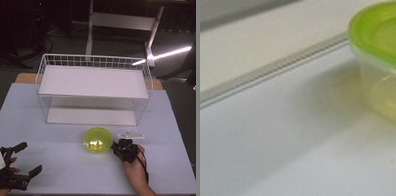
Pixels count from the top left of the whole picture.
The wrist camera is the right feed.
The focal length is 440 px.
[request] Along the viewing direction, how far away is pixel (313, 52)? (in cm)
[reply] 39.3 cm
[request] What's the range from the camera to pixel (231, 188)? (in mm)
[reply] 267 mm
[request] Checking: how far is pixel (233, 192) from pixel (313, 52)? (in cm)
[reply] 16.7 cm
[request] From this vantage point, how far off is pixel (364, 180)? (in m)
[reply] 0.275 m
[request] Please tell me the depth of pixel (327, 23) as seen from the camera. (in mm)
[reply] 425 mm
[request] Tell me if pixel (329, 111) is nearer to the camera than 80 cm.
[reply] yep
